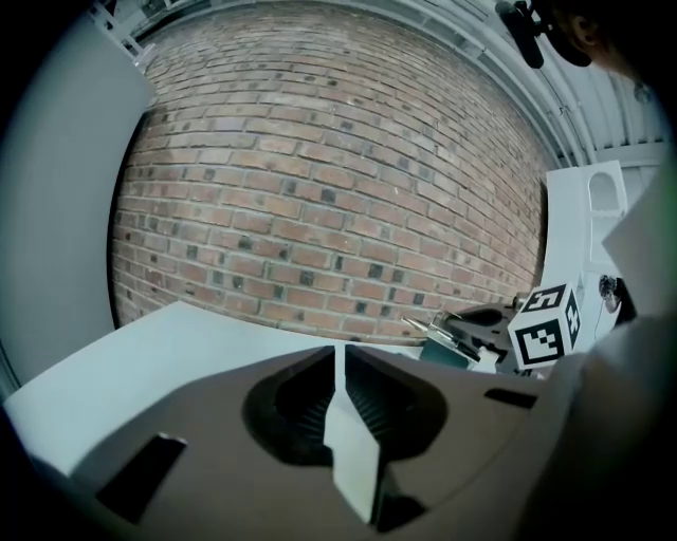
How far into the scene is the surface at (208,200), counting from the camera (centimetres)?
about 36.4 cm
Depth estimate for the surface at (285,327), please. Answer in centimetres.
about 45.5 cm
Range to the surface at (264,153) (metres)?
about 0.368 m
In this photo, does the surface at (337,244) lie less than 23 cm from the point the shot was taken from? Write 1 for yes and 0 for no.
0
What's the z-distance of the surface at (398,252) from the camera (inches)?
about 18.5 in
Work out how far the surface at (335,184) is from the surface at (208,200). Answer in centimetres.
about 37.2 cm
